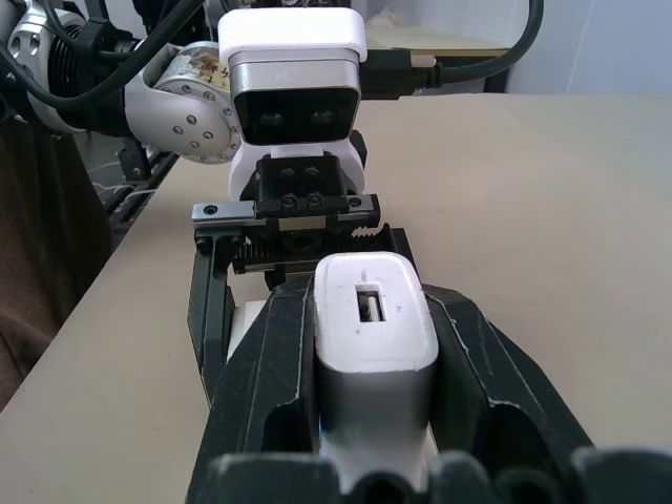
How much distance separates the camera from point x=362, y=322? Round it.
around 0.08 meters
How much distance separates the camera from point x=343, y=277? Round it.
around 0.09 meters
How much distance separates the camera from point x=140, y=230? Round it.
around 0.30 meters
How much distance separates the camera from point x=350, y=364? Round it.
around 0.07 meters
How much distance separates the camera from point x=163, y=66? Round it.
around 0.25 meters
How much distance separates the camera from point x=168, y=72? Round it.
around 0.24 meters
